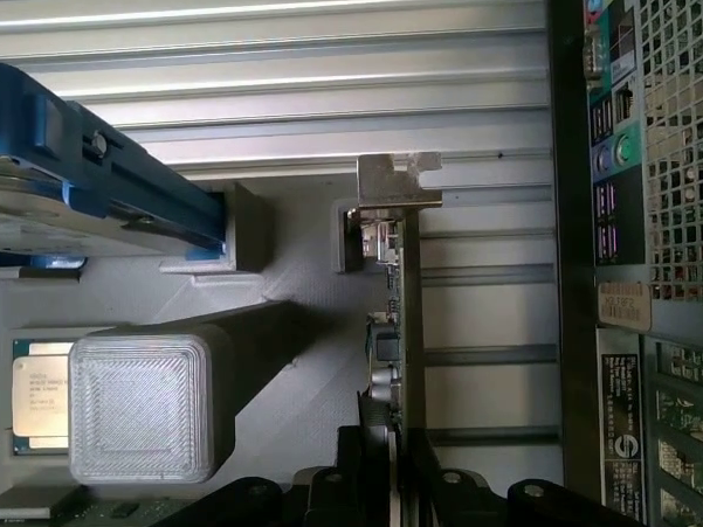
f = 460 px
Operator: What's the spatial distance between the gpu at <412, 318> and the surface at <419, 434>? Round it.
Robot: Close to 0.03 meters.
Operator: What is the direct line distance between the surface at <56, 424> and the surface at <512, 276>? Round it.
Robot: I'd say 0.23 meters.
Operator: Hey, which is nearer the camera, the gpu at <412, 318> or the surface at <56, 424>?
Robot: Should be the gpu at <412, 318>.
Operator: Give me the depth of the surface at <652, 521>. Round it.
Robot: The depth is 0.20 meters.
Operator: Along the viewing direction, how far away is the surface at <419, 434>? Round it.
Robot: It's 0.13 meters away.
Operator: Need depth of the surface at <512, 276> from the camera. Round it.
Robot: Close to 0.23 meters.
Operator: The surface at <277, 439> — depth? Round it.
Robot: I'd estimate 0.22 meters.
